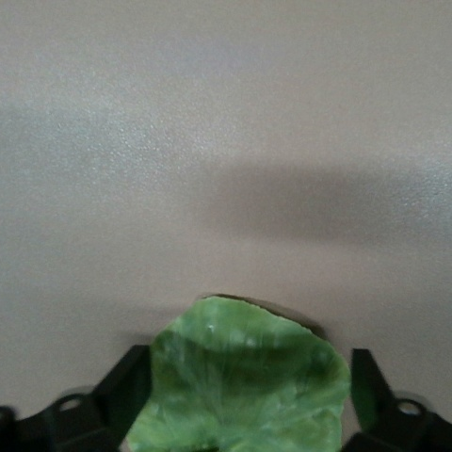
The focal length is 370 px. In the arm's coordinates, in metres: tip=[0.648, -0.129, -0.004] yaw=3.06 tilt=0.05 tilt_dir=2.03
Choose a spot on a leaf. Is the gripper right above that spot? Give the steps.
Leaf: at (243, 385)
Spot straight below the gripper: (251, 368)
Error right in the picture ≈ -0.003 m
Error up in the picture ≈ 0.000 m
Picture right, in the arm's axes = (cos(yaw), sin(yaw)) = (cos(3.06), sin(3.06)) = (-0.997, 0.082)
Picture up, in the arm's axes = (-sin(yaw), cos(yaw)) = (-0.082, -0.997)
Move = error right × picture right + error up × picture up = -0.003 × (-0.997, 0.082) + 0.000 × (-0.082, -0.997) = (0.003, 0.000) m
Target = tip + move = (0.648, -0.129) + (0.003, 0.000) = (0.651, -0.129) m
Length of the move = √(0.003² + 0.000²) = 0.003 m
Lined up (within 0.02 m)? 0.003 < 0.02, so yes
